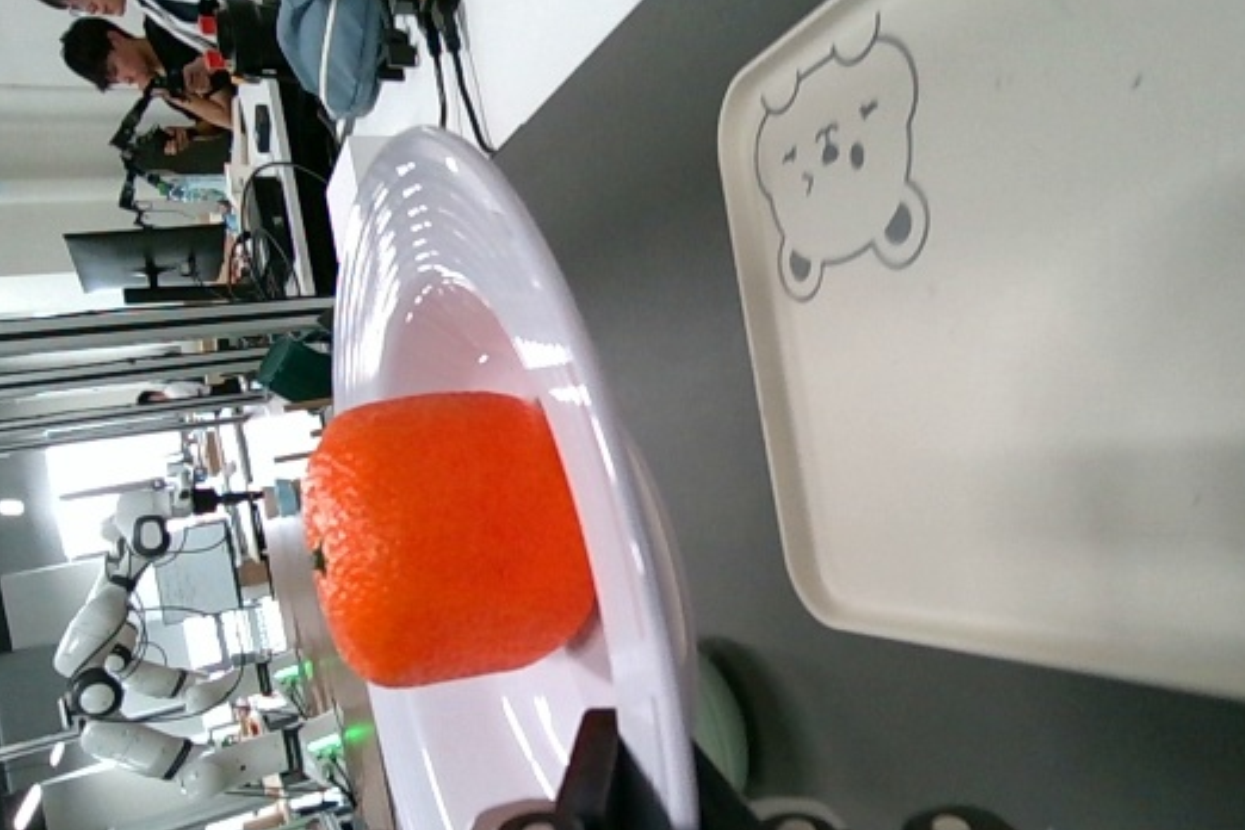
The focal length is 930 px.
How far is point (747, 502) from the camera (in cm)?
51.1
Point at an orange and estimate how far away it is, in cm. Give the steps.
Position in the image: (437, 502)
Edge pixels: (417, 396), (472, 672)
Span in the image = sqrt((472 - 417)^2 + (672 - 396)^2) = 281 px
Actual span: about 6.0 cm
Distance = focal length * actual span / span in the image = 930 * 6.0 / 281 = 19.9 cm
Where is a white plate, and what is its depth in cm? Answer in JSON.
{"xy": [454, 304], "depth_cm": 21.6}
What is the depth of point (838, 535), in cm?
43.9
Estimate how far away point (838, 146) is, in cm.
39.6
